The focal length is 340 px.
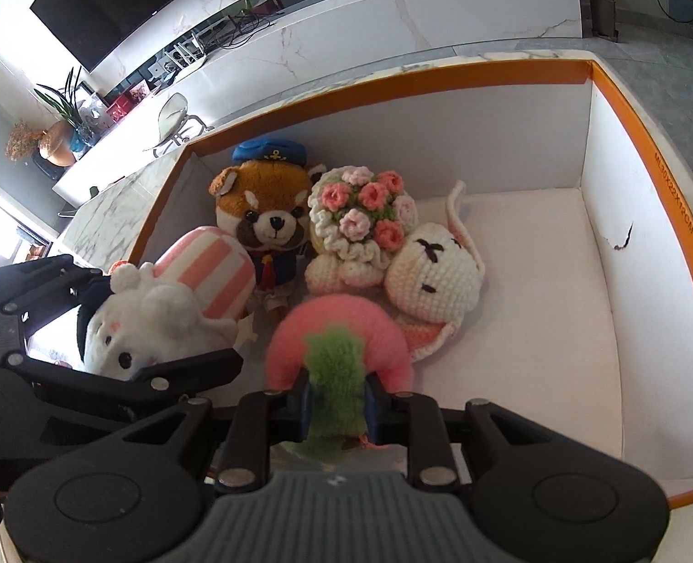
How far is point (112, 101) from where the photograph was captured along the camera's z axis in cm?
158.9

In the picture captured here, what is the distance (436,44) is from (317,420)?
4.938 feet

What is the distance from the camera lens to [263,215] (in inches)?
7.95

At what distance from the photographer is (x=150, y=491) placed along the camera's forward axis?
45 millimetres

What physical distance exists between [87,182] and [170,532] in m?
2.68

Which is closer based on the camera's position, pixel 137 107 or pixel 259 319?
pixel 259 319

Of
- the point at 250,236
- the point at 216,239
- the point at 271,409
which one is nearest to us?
the point at 271,409

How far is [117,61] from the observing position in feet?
4.41

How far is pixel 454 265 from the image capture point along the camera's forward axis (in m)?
0.18

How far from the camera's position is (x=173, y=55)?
134.9 centimetres

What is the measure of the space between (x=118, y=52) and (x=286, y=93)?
1.12 m

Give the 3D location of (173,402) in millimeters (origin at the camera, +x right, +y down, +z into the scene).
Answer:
(-64, 45, 110)

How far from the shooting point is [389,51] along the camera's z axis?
1.20 m

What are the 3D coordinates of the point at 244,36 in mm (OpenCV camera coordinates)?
(-473, -1176, 1270)

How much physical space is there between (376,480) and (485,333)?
0.17 meters

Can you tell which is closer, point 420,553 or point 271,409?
point 420,553

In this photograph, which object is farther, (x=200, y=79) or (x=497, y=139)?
(x=200, y=79)

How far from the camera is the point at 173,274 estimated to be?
0.481 ft

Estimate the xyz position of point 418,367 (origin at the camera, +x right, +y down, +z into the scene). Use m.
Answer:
(0.045, 0.054, 0.207)

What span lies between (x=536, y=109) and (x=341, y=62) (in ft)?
4.55

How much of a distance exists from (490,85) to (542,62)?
3.7cm

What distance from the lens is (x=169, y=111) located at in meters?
1.26

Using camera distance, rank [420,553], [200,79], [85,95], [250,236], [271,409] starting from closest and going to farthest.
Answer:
1. [420,553]
2. [271,409]
3. [250,236]
4. [200,79]
5. [85,95]
